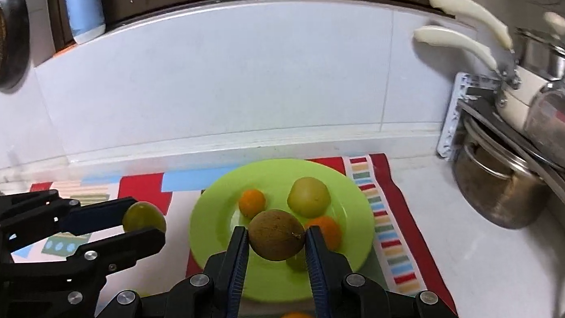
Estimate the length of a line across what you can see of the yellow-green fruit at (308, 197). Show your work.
Actual span: about 4.9 cm
Edges: (290, 190), (328, 206)
Span in pixels = sqrt((328 - 290)^2 + (206 - 190)^2) = 41 px
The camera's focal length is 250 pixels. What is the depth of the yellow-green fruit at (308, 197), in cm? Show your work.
Distance from the camera = focal length * actual span / span in pixels = 250 * 4.9 / 41 = 29.9 cm
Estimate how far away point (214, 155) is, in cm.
37.3
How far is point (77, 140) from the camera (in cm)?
34.8
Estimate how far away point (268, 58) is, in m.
0.31
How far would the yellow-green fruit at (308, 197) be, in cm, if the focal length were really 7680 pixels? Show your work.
Distance from the camera = focal length * actual span / span in pixels = 7680 * 4.9 / 41 = 917.9 cm
